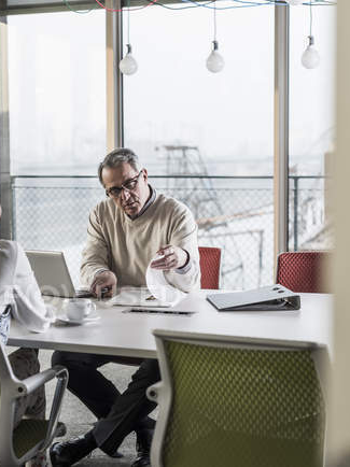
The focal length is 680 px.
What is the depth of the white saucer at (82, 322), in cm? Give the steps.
Opposite edges: (55, 320), (99, 319)
Real size: about 15.4 cm
Size in pixels = sqrt((99 - 55)^2 + (320 - 319)^2) = 44 px
Distance = focal length * real size / size in pixels = 680 * 15.4 / 44 = 238.0 cm
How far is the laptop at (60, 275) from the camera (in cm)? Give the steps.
Opposite edges: (26, 251), (91, 296)
Real size: about 31.4 cm
Size in pixels = sqrt((91 - 26)^2 + (296 - 251)^2) = 79 px
Distance = focal length * real size / size in pixels = 680 * 31.4 / 79 = 270.3 cm
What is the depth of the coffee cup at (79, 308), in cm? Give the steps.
Opposite edges: (62, 307), (95, 307)
Real size: about 11.1 cm
Size in pixels = 95 - 62 = 33 px
Distance = focal length * real size / size in pixels = 680 * 11.1 / 33 = 228.7 cm
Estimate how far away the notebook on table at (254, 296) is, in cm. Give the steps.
Opposite edges: (206, 300), (299, 295)
Real size: about 33.9 cm
Size in pixels = sqrt((299 - 206)^2 + (300 - 295)^2) = 93 px
Distance = focal length * real size / size in pixels = 680 * 33.9 / 93 = 247.9 cm
